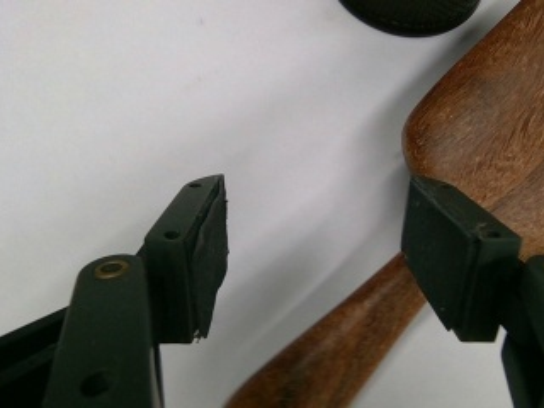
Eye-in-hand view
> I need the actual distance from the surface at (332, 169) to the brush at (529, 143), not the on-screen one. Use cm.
7.3
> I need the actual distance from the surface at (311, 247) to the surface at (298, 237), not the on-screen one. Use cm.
0.7
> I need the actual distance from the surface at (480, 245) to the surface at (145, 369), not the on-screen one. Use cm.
6.3
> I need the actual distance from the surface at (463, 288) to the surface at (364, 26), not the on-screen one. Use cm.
15.4
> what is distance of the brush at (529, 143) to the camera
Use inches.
4.6
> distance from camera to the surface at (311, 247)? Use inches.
5.9
